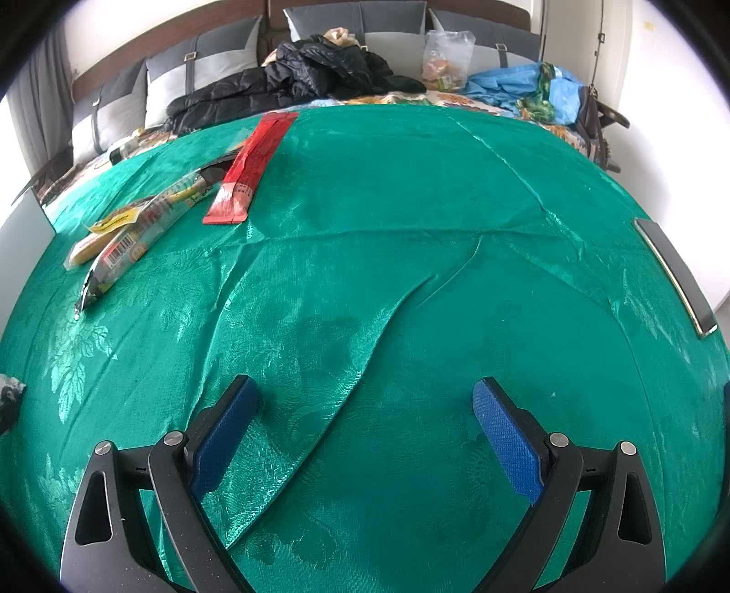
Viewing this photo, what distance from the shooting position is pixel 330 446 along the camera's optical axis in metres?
0.101

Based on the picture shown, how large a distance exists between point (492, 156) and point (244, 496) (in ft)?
1.166

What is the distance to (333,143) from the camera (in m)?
0.270

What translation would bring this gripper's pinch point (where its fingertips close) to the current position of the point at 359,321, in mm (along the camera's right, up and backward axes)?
(-2, 28, -7)

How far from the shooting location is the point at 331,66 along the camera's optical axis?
589mm

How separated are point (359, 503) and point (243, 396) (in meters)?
0.061

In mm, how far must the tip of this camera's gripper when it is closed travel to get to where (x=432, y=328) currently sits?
41

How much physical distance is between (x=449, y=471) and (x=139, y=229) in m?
0.260

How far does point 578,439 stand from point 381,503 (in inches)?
3.81

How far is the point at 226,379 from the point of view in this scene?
4.64 inches

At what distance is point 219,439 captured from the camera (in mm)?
75

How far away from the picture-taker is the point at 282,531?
0.260ft

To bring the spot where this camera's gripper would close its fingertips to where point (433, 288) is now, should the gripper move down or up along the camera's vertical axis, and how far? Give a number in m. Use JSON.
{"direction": "up", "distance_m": 0.044}

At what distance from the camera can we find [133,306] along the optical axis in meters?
0.145

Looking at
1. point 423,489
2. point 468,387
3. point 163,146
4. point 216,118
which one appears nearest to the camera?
point 423,489

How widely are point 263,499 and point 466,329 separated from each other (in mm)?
120

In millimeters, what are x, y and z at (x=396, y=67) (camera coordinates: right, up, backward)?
(137, 921, -810)

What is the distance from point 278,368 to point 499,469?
0.351ft

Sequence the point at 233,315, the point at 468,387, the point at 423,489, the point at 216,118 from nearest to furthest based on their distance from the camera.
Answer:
the point at 423,489 → the point at 468,387 → the point at 233,315 → the point at 216,118

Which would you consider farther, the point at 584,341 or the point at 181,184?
the point at 181,184

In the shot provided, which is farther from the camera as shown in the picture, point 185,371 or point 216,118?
point 216,118

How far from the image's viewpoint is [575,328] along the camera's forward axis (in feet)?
0.422

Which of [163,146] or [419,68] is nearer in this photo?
[163,146]

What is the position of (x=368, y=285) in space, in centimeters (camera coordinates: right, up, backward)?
(0.4, 0.9, -14.9)

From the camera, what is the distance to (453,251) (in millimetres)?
164

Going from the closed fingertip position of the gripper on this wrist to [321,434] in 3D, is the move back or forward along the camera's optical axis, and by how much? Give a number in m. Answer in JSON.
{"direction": "back", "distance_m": 0.025}

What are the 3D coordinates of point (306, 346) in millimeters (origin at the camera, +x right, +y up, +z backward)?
(-25, -20, -128)
